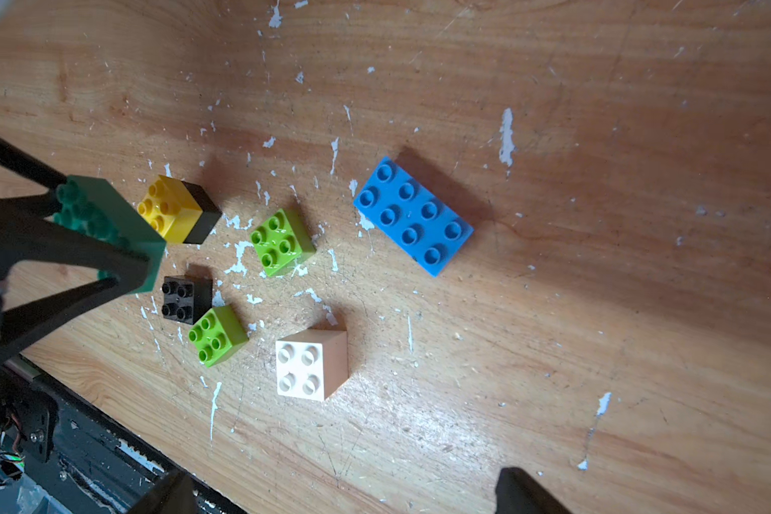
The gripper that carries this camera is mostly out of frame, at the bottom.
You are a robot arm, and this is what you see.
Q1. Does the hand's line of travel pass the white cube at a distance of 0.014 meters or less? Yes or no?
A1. no

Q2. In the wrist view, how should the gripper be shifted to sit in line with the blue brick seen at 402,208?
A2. right 0.031 meters; up 0.044 meters

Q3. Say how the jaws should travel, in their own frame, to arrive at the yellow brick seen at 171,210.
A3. left 0.121 meters; up 0.032 meters; forward 0.170 meters

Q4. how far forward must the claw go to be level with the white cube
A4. 0.098 meters

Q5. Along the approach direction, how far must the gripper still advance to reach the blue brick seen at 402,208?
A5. 0.127 meters

